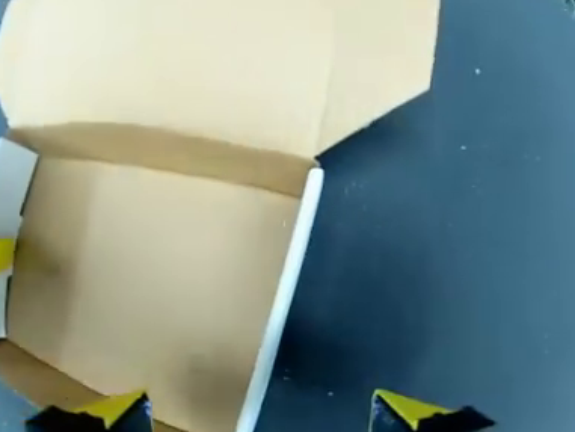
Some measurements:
The surface at (424, 381) — depth? I need it in inches. Answer: Depth: 5.5 inches.
depth of the surface at (119, 382)
I need it in inches. Answer: It's roughly 5.5 inches from the lens.
How far into the scene is the surface at (314, 423), counting from the camera? I need it in inches. Answer: The depth is 5.4 inches.
Determine whether the surface at (390, 428) is located at a distance greater than 1 inch from the camera. Answer: yes
Camera distance of the surface at (230, 222)? I need it in inches. Answer: I'd estimate 6.2 inches.
Give me the depth of the surface at (147, 387). I need it in inches. Answer: Looks like 5.5 inches.
